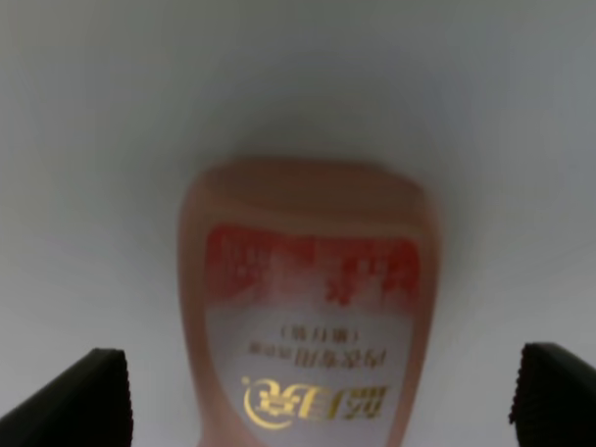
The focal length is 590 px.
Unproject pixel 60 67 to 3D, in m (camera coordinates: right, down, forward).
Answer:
(-0.050, -0.033, 0.127)

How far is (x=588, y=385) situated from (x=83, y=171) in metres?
0.110

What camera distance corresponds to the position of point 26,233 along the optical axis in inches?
5.55

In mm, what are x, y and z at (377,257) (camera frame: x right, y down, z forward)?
(15, 6, 110)

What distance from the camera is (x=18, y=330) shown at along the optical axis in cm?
15.1

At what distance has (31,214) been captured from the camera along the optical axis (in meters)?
0.139

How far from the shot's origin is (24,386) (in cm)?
15.7

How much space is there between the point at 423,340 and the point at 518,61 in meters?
0.062

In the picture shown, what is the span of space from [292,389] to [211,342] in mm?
19

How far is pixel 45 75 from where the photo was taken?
12.7 centimetres

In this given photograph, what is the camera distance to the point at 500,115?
0.426 feet

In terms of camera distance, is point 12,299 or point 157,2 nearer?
point 157,2

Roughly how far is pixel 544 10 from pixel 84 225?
11.1 centimetres

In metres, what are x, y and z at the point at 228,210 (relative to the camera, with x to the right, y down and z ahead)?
(-0.013, -0.002, 0.111)

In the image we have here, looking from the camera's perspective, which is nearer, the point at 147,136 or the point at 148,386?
the point at 147,136

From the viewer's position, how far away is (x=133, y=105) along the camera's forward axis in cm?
13.0

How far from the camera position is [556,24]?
12.3cm

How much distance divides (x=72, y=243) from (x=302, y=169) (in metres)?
0.058

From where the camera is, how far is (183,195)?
13.8 centimetres

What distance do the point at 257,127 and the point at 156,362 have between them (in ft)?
0.219

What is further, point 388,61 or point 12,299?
point 12,299
